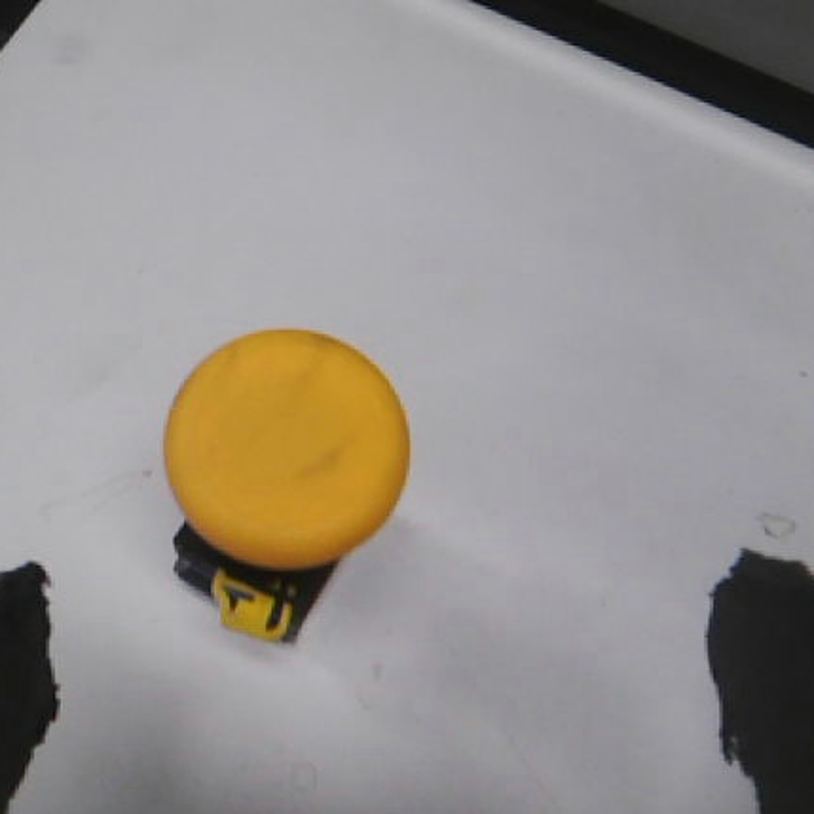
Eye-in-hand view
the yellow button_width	4 centimeters
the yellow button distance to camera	14 centimeters
